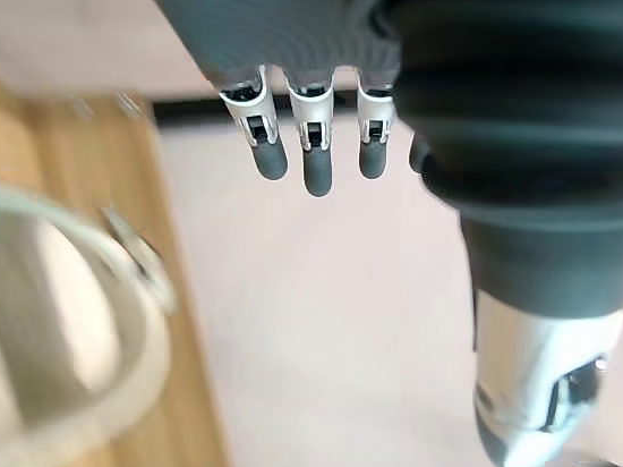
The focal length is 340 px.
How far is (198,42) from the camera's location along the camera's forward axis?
2.62 inches

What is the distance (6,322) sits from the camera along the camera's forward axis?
0.606 feet

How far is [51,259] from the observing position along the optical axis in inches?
7.81

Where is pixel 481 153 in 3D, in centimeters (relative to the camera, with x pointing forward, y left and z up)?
(4.8, -2.5, 1.2)

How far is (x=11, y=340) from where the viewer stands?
0.609 feet

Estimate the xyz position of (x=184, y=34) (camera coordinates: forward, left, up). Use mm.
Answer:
(65, 23, 37)

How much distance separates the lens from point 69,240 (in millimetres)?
202

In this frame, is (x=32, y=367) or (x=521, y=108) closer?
(x=521, y=108)

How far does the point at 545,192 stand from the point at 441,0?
2.8 centimetres

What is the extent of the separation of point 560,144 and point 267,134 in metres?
0.134

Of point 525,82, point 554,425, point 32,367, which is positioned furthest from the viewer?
point 32,367

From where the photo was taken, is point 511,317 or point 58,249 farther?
point 58,249

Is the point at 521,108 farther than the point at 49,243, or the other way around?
the point at 49,243

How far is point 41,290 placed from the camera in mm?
196

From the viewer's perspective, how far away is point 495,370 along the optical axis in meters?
0.065

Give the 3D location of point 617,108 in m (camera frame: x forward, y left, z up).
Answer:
(0.037, -0.035, 0.014)

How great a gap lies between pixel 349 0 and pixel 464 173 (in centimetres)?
3.1

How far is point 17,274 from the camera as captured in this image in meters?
0.190

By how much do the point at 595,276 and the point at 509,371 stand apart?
26 millimetres

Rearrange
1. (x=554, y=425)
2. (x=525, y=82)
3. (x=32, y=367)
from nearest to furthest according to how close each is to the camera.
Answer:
(x=525, y=82)
(x=554, y=425)
(x=32, y=367)

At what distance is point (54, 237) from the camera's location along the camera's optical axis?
0.198 meters

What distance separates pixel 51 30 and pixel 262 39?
9.89 inches

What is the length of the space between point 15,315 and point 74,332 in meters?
0.028
